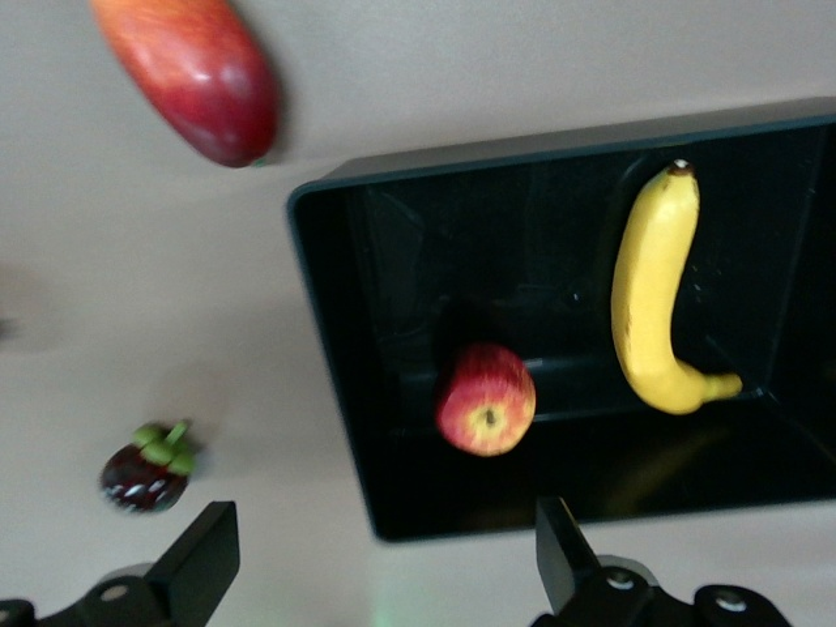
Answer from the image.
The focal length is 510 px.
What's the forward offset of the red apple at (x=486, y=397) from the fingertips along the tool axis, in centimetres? About 15.8 centimetres
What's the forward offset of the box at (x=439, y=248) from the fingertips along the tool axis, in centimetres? About 18.4 centimetres
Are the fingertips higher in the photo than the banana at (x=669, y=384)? No
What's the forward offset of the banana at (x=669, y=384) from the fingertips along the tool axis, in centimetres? About 18.9 centimetres
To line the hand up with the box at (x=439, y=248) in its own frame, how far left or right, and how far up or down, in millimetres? 22 millimetres to the right, 94 millimetres up
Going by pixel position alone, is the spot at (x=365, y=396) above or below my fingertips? Above
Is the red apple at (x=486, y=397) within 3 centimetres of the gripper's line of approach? No
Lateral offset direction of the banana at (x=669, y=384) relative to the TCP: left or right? Right
